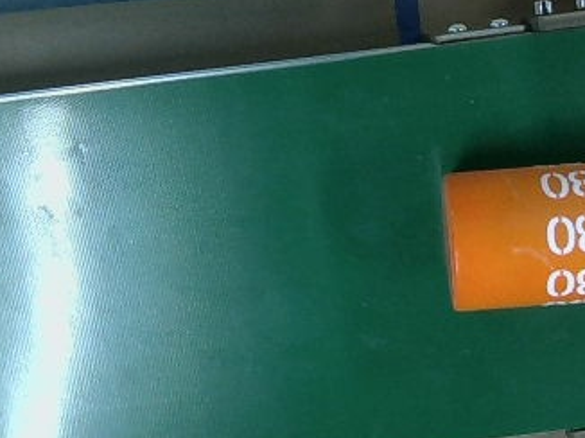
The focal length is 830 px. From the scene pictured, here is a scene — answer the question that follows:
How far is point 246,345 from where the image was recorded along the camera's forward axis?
31.3 centimetres

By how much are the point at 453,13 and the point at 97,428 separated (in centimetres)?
21.3

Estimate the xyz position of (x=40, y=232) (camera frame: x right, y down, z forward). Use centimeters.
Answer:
(-8.8, 0.4, 31.0)

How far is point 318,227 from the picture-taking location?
299 millimetres

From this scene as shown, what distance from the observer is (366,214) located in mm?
296

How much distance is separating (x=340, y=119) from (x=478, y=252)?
68mm

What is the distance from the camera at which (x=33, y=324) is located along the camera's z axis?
31.9 cm

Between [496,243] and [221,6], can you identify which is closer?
[496,243]

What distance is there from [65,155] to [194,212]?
1.90 inches

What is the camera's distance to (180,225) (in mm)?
304

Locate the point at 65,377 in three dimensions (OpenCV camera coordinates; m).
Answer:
(-0.082, 0.058, 0.323)

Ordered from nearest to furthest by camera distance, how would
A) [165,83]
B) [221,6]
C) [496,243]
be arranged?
[496,243]
[165,83]
[221,6]

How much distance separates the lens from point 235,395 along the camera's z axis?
0.318 metres

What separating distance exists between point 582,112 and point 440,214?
61 mm

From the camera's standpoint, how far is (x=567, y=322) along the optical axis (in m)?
0.298

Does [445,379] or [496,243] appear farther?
[445,379]

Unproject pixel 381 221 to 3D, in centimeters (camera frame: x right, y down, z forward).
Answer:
(3.1, 0.1, 29.6)

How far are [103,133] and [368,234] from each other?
9.8 centimetres

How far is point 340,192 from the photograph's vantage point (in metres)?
0.295

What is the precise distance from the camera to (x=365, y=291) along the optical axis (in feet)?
0.994

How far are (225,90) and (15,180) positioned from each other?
8.0 centimetres

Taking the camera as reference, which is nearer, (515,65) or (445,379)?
(515,65)

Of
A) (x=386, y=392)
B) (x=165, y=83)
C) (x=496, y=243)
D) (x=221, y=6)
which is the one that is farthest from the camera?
(x=221, y=6)
